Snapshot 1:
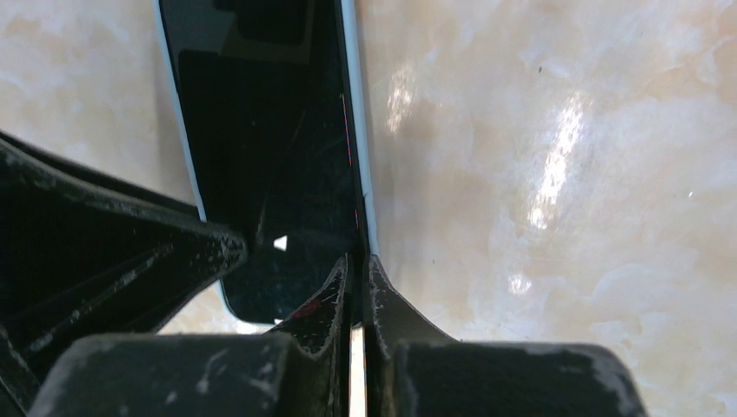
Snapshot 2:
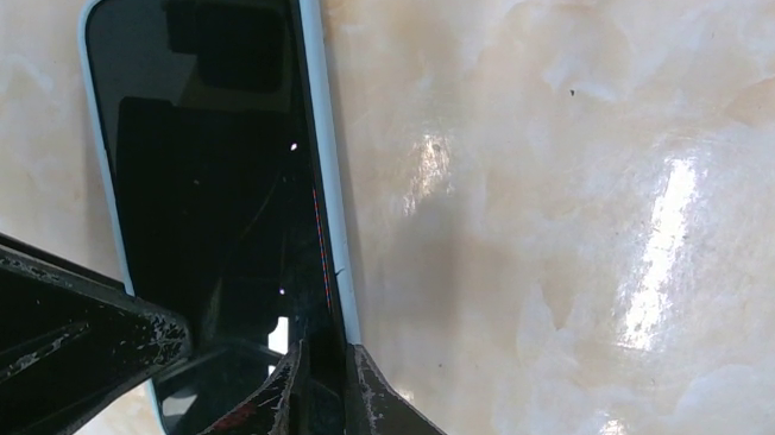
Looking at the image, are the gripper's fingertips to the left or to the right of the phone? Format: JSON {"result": "right"}
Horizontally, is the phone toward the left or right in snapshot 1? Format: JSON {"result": "left"}
